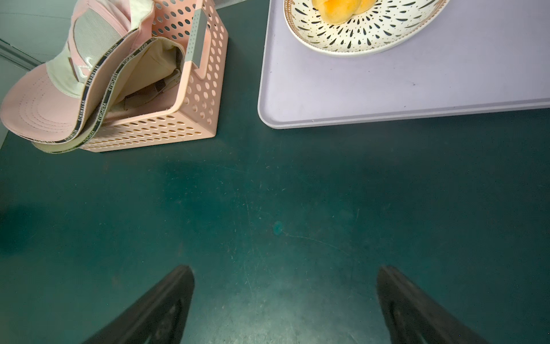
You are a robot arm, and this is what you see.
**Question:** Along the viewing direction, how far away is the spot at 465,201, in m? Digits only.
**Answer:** 0.187

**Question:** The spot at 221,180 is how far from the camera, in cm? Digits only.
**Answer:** 27.6

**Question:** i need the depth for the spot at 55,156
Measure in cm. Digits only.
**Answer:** 41.2

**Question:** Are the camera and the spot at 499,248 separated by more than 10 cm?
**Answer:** Yes

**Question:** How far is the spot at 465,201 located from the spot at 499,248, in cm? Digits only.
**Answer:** 4.2

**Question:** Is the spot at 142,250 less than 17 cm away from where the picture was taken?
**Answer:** No

